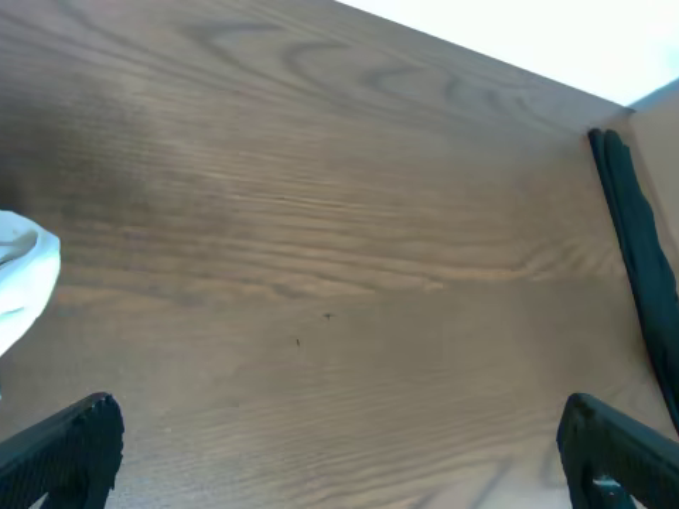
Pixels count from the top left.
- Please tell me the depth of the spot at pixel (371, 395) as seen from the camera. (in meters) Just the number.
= 0.396
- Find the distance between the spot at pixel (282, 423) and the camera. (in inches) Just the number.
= 13.5
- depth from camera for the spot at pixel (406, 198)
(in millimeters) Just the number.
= 497
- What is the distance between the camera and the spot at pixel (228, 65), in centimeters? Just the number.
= 42.2
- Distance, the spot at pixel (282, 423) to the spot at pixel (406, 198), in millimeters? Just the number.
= 268
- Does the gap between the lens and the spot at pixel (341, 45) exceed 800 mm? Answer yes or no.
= no
